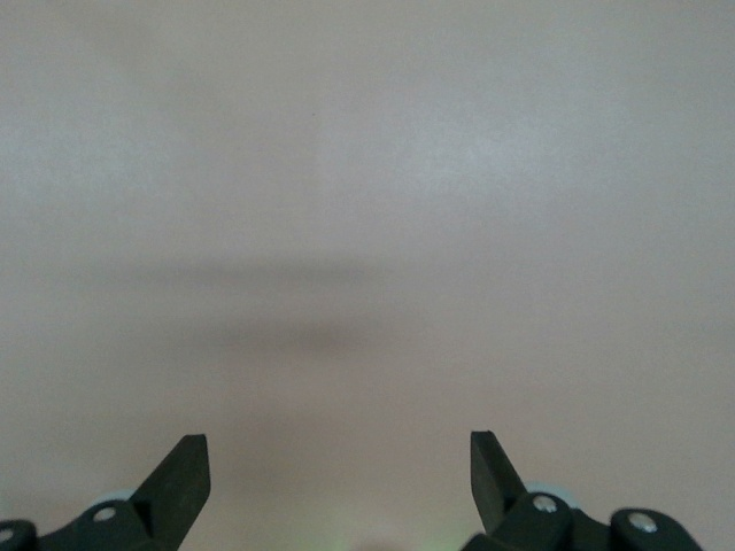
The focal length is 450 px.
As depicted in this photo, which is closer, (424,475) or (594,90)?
(594,90)

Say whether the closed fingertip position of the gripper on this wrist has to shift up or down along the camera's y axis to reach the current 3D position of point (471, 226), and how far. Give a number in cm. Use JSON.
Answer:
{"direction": "up", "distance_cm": 12.8}

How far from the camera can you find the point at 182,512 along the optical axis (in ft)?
0.428

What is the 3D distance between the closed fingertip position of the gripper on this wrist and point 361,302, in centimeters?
46.3

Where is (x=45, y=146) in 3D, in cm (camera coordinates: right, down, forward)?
(-46.2, -18.6, 62.6)

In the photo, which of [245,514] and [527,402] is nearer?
[527,402]

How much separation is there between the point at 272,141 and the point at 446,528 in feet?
2.041

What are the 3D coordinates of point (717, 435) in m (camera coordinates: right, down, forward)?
(0.486, 0.222, 0.617)

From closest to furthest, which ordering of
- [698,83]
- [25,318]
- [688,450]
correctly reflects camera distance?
1. [698,83]
2. [688,450]
3. [25,318]

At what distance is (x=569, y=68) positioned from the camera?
1.832ft

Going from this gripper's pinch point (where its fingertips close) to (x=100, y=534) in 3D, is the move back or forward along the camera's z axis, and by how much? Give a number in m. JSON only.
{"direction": "back", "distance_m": 0.067}

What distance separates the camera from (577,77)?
0.560 meters

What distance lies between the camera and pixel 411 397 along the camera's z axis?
2.108 feet

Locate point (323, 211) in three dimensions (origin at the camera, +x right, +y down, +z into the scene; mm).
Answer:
(-65, -90, 611)

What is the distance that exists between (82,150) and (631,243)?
767mm

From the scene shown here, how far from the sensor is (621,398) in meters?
0.619

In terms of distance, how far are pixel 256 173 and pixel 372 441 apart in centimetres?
42.0

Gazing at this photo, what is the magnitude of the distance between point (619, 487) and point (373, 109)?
2.097 feet

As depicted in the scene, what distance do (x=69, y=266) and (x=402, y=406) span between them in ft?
1.747

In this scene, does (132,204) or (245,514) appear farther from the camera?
(245,514)

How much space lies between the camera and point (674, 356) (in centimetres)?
60.5

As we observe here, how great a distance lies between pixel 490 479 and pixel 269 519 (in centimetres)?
68.1

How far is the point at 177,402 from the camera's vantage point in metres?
0.672

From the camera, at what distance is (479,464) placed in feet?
0.473

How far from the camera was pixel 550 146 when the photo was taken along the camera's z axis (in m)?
0.575

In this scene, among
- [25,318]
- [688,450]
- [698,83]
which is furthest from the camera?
[25,318]

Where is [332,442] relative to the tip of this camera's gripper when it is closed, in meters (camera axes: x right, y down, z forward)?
(-0.046, 0.187, 0.499)
